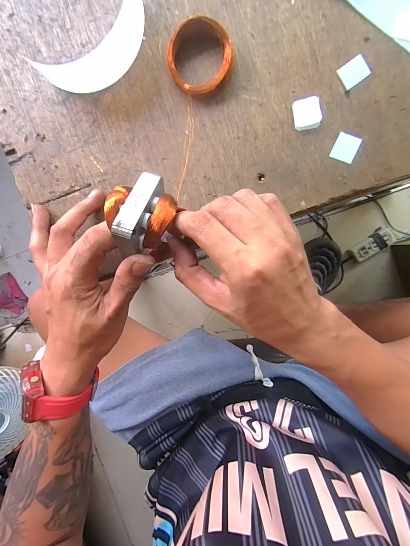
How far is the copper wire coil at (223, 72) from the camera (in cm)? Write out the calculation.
Endpoints: (198, 15), (198, 97)
Physical size ≈ 7.0 cm
Size in pixels = 97 - 15 = 82 px
Focal length ≈ 240 px
Depth = focal length · physical size / size in pixels = 240 · 7.0 / 82 = 20.5 cm
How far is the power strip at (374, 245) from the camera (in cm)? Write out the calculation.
Endpoints: (348, 256), (390, 228)
Physical size ≈ 13.7 cm
Size in pixels = √((390 - 348)² + (256 - 228)²) = 50 px
Depth = focal length · physical size / size in pixels = 240 · 13.7 / 50 = 65.8 cm
